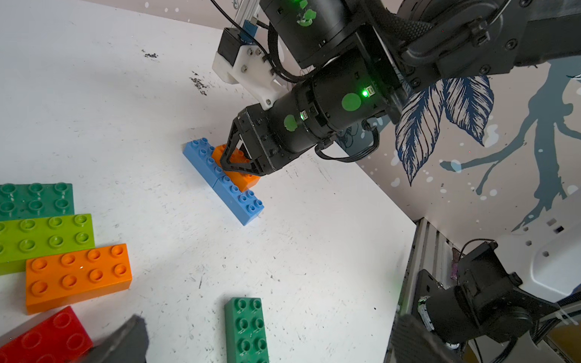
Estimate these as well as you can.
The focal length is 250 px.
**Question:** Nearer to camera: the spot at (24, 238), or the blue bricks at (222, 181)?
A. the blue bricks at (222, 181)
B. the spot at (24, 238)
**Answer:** B. the spot at (24, 238)

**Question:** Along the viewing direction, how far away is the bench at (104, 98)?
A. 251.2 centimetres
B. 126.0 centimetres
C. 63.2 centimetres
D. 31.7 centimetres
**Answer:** D. 31.7 centimetres

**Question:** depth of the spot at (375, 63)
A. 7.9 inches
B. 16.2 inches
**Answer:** A. 7.9 inches

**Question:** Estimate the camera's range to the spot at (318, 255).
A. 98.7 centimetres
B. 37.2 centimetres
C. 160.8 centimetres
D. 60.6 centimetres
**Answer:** B. 37.2 centimetres

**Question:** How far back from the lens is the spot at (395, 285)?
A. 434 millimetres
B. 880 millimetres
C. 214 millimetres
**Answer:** A. 434 millimetres

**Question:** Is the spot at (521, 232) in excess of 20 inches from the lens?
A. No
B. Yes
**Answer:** A. No

